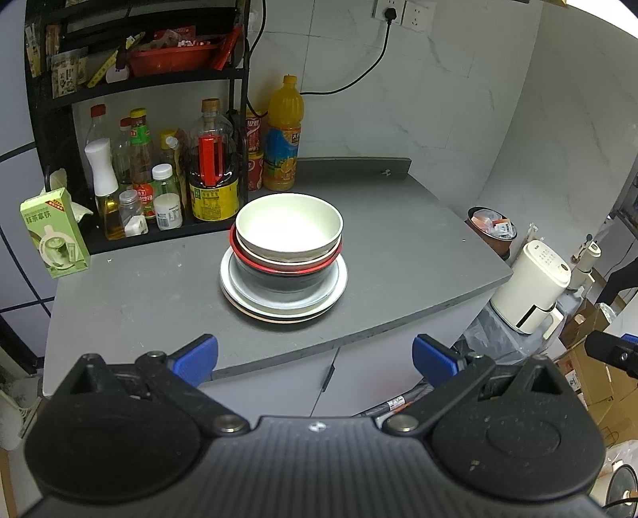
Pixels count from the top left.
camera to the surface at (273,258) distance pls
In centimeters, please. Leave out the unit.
37.1
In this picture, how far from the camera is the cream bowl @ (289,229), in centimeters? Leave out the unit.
45.6
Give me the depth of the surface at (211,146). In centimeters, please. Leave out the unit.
45.5
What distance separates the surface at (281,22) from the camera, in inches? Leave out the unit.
18.9
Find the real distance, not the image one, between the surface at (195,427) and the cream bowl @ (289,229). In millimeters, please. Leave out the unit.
412
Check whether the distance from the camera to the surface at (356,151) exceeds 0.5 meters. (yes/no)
yes
